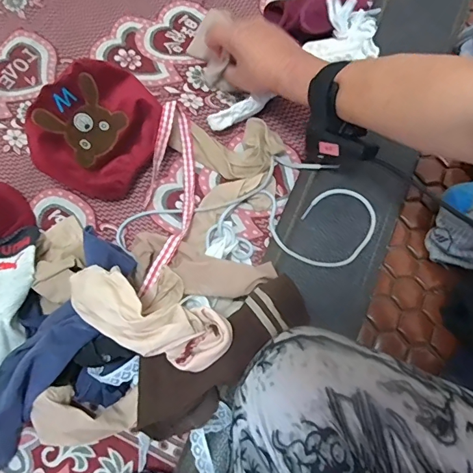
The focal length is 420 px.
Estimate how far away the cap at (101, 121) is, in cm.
48.2
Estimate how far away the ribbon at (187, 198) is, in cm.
46.1
